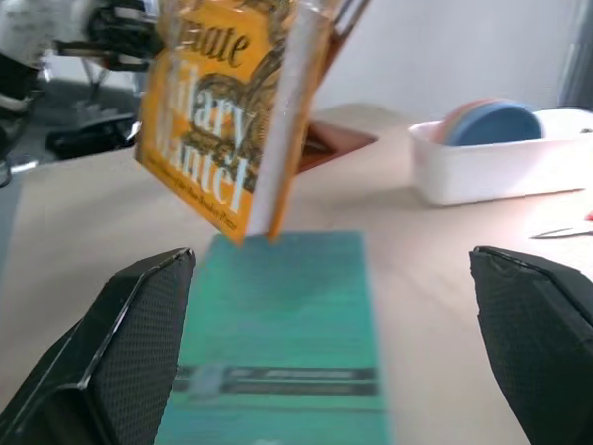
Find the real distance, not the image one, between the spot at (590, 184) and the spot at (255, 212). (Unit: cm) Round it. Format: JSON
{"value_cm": 47}
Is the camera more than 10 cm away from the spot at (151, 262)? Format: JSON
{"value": false}
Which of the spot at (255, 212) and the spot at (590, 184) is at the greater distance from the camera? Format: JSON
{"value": "spot at (590, 184)"}
